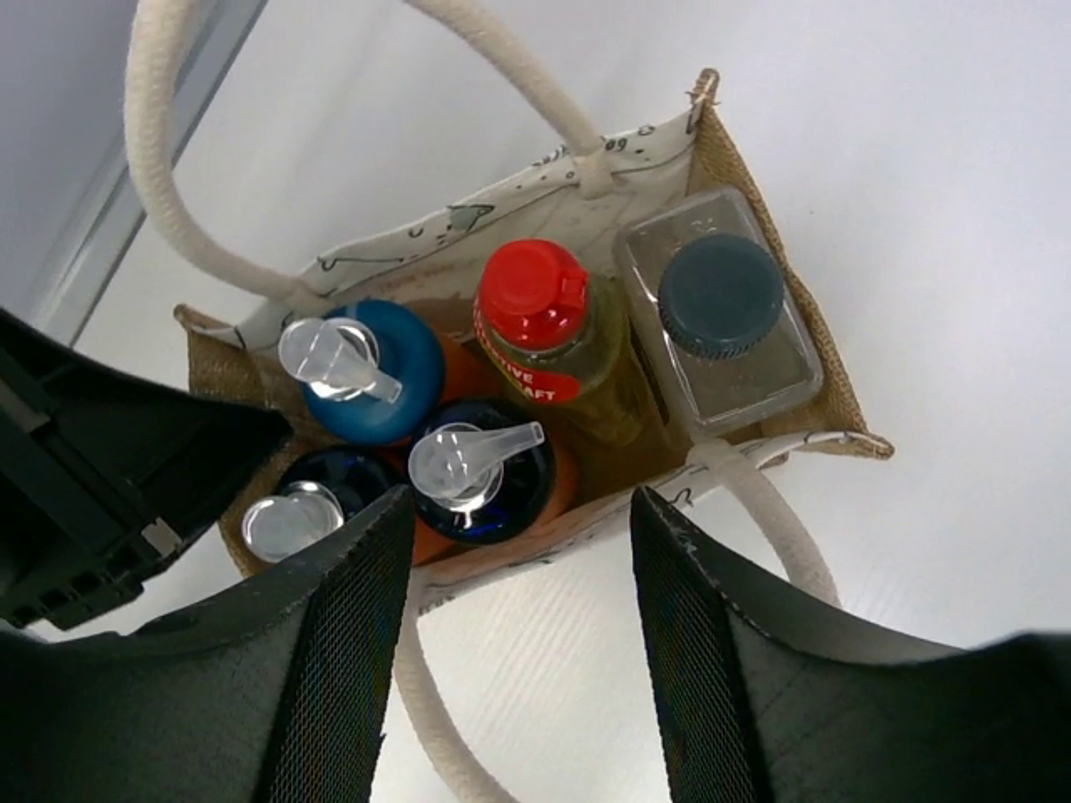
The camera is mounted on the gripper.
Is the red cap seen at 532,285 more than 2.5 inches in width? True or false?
False.

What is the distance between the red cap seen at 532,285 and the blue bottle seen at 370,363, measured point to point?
About 2.7 inches.

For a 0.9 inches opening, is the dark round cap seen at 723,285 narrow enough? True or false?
False.

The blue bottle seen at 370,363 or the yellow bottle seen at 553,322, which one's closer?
The yellow bottle.

